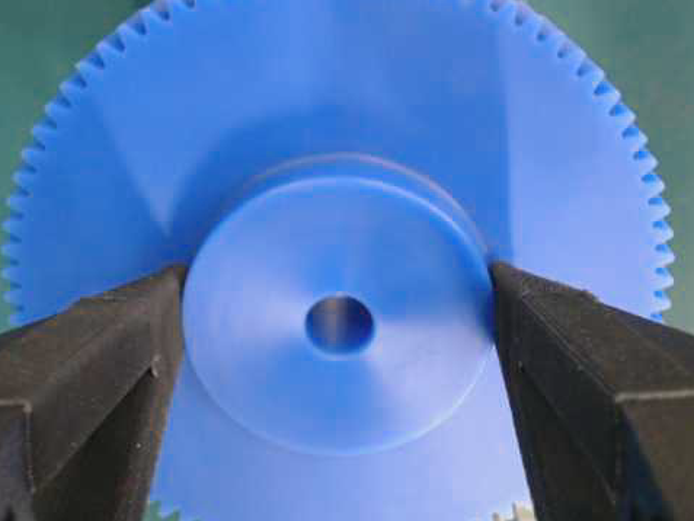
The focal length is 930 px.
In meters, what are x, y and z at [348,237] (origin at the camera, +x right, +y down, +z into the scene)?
(0.000, -0.004, 0.154)

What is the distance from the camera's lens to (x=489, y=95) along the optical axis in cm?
16.1

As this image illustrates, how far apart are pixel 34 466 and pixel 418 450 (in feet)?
0.307

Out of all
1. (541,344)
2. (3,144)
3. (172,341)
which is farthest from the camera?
(3,144)

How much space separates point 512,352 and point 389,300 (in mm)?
25

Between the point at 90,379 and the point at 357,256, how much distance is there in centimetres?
5.3

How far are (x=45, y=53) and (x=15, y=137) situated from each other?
29mm

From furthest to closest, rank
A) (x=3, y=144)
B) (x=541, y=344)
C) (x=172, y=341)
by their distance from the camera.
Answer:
(x=3, y=144)
(x=172, y=341)
(x=541, y=344)

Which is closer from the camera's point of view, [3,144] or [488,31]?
[488,31]

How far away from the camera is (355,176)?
0.151 metres

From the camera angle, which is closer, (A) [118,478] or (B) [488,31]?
(A) [118,478]

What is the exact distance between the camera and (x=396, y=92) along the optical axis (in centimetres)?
16.1

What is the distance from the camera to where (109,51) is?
0.521 ft

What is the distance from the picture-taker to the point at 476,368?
16.3cm

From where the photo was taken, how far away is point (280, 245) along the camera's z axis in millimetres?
155

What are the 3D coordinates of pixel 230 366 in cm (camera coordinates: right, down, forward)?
(-2.0, 1.9, 16.4)

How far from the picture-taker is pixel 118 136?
0.165 meters

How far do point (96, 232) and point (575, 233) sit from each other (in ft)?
0.291

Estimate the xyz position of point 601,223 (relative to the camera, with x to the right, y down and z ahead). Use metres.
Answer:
(0.047, -0.007, 0.170)

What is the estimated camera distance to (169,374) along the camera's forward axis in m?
0.153

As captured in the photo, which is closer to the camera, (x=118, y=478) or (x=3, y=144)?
(x=118, y=478)

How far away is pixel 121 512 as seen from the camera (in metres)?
0.131
